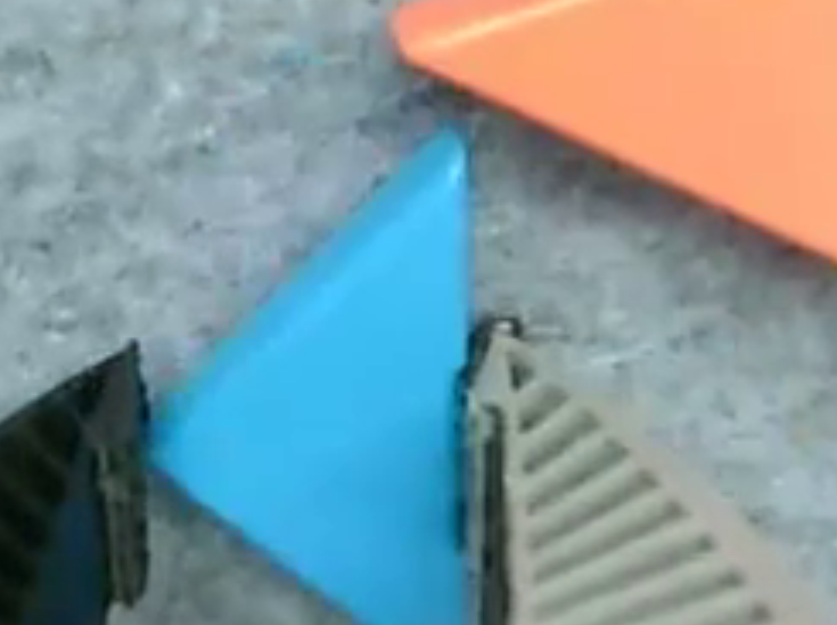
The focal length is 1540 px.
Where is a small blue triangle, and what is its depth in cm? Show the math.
Location: (346, 432)
Opposite edges: (165, 405), (459, 408)
Span in the image = sqrt((459 - 165)**2 + (408 - 405)**2) = 294 px
True span ~ 2.3 cm
Depth = focal length * true span / span in the image = 1540 * 2.3 / 294 = 12.0 cm
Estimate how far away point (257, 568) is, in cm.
13.1
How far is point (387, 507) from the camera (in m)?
0.12
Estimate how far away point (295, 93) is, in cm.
11.4
